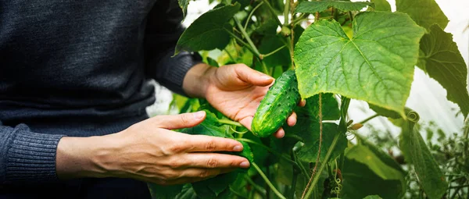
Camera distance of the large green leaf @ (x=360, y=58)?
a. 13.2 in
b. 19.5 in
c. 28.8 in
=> c
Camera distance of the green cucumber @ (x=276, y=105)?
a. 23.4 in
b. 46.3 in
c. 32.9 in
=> c
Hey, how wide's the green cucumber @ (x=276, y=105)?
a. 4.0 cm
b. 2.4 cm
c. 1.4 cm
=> a
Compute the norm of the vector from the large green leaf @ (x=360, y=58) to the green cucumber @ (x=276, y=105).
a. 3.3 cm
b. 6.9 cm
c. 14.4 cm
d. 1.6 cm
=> c
